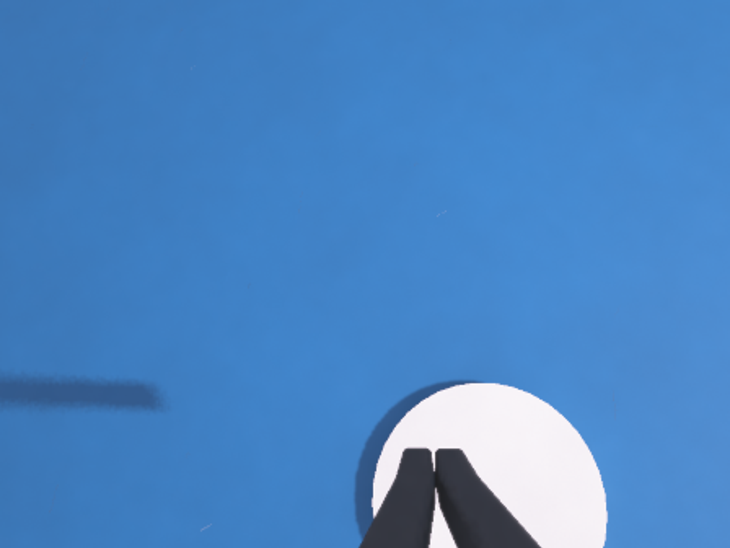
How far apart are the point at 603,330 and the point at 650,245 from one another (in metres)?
0.049

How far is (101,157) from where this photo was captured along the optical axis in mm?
289

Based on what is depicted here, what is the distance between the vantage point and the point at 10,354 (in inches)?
9.98

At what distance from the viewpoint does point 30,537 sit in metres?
0.219

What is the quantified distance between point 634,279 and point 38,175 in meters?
0.333

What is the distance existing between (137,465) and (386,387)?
12.1 cm

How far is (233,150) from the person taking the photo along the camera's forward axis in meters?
0.276

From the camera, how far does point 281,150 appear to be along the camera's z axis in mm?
270

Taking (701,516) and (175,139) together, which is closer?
(701,516)

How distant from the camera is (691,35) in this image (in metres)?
0.253

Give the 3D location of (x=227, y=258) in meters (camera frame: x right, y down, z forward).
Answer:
(-0.071, -0.008, 0.252)

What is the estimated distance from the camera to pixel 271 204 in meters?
0.259

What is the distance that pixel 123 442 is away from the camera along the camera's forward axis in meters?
0.227

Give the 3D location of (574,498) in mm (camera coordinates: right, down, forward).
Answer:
(86, 92, 183)

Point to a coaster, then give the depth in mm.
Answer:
[517,470], 190 mm

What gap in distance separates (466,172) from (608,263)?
3.33 inches
